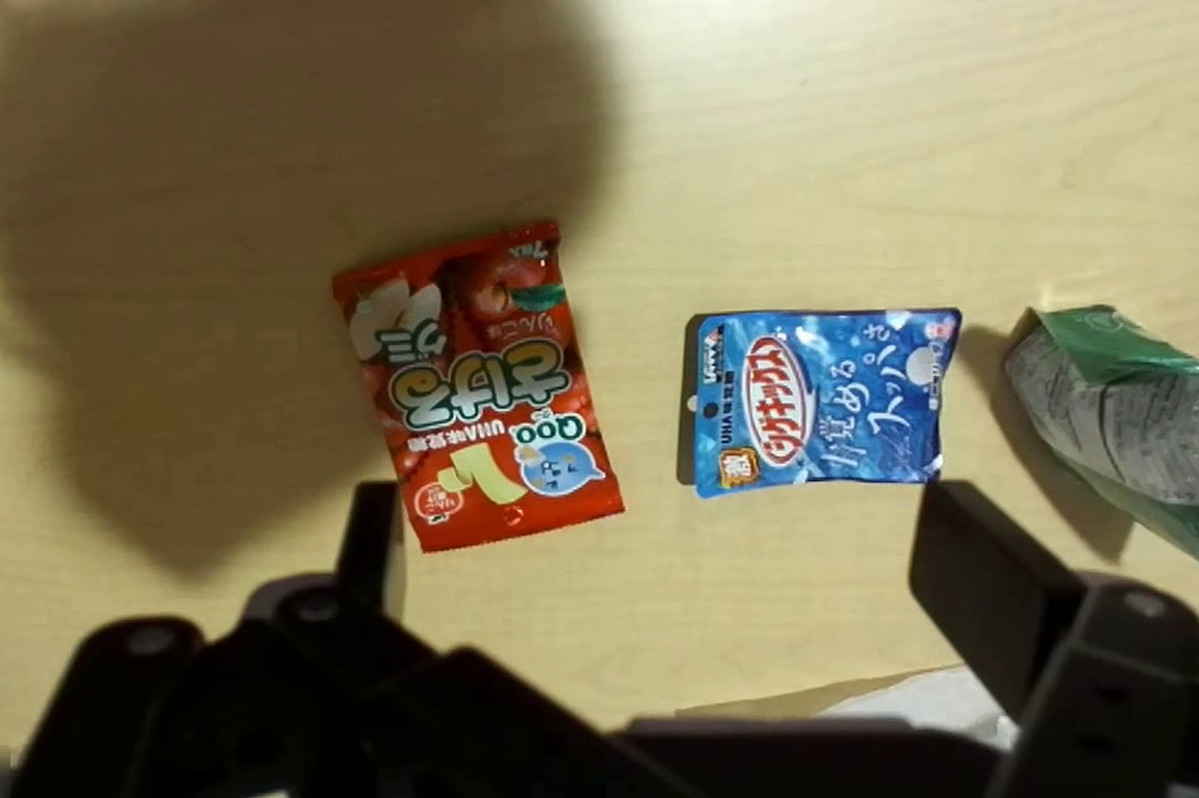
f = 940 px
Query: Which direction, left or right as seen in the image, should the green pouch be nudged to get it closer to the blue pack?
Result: Left
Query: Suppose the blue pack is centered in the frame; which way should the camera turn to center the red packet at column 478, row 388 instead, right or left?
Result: Left
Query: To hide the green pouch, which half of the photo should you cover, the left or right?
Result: Right
